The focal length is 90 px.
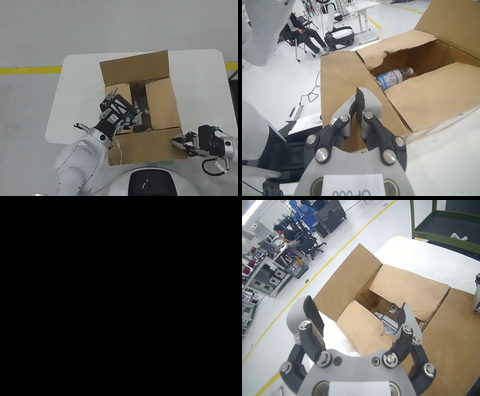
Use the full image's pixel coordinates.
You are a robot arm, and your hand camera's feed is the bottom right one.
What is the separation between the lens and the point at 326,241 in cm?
285.6

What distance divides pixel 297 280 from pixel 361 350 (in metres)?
3.002

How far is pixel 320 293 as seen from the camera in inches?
13.07

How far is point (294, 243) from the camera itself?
2.584 metres

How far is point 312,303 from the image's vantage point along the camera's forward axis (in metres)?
0.107

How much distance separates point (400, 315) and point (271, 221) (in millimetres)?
6729

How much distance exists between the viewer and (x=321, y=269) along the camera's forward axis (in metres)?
2.198

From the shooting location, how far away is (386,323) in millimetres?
345

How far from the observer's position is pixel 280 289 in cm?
290.9

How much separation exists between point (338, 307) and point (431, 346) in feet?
0.981

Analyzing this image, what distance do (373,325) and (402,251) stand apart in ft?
1.710

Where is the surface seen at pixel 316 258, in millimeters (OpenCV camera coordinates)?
(-1224, -1225, 2619)

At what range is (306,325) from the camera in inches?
3.16

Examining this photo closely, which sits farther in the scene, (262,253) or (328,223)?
(328,223)

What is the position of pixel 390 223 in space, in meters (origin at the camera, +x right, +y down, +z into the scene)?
(0.698, -1.596, 1.778)

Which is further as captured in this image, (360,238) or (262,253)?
(262,253)

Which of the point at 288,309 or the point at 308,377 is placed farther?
the point at 288,309

